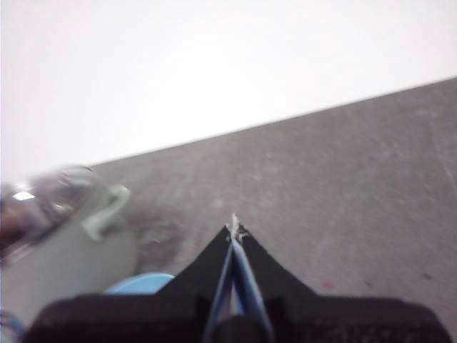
**Compute the depth of the steamer located at x=57, y=249 in camera coordinates. Report lengths in m. No need to be exact.**
Around 0.30 m.

**left or right of the gripper, the steamer located at x=57, y=249?**
Left.

**In this image, how far are the gripper's fingertips from the plate located at x=138, y=284 in m? No need to be exact.**
Around 0.24 m.

**Quick one: in the hand's frame, is the steamer located at x=57, y=249 up or down from the tool line, and how far in m? No need to be exact.**
0.11 m down.

